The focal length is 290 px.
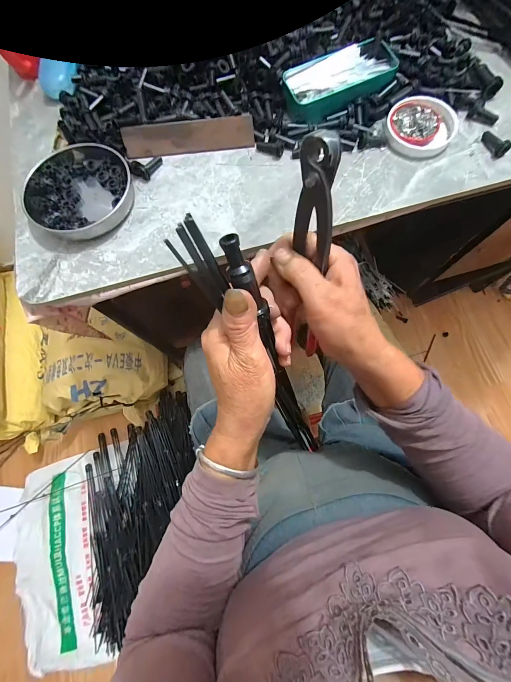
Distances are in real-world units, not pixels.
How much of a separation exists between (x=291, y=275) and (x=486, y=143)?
0.390 meters

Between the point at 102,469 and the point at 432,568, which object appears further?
the point at 102,469

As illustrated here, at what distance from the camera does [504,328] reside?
1.135 meters

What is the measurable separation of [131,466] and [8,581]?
2.103ft

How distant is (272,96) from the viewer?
0.416m

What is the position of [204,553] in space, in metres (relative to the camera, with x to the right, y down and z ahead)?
(-0.042, 0.177, 0.242)

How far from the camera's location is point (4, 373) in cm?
97.1

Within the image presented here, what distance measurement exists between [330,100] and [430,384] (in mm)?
399

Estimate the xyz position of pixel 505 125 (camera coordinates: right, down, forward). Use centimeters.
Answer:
(35.1, -30.2, 40.6)

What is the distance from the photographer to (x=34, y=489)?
1.055 m

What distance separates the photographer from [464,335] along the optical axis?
44.31 inches

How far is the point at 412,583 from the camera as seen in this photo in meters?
0.181

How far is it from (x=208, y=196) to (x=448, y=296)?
3.661 feet

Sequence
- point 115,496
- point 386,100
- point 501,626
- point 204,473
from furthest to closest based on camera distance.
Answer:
point 115,496, point 386,100, point 204,473, point 501,626

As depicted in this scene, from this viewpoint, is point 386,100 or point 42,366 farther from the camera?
point 42,366

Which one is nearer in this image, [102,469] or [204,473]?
[204,473]

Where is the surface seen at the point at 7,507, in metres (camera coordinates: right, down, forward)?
(-0.901, 0.604, 1.051)

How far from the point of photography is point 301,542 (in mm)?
252

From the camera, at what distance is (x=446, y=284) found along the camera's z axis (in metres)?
1.120

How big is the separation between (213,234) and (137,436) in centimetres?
80.5

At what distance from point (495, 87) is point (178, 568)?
693mm

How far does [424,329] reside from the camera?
112.0cm

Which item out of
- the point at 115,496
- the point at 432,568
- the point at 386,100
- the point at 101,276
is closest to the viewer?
the point at 432,568
